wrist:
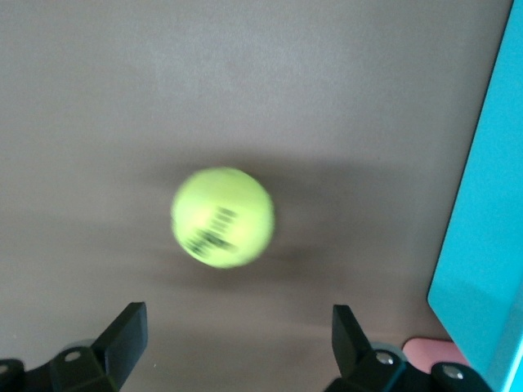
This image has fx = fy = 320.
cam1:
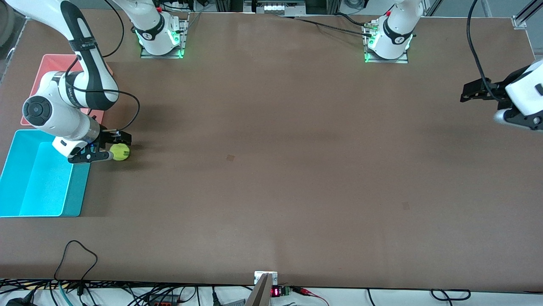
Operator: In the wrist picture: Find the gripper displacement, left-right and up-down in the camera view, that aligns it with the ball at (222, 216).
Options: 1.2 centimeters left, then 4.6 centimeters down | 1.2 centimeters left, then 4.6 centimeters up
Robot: 1.2 centimeters left, then 4.6 centimeters up
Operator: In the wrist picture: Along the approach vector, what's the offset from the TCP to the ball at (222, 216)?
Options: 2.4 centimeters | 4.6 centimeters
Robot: 2.4 centimeters
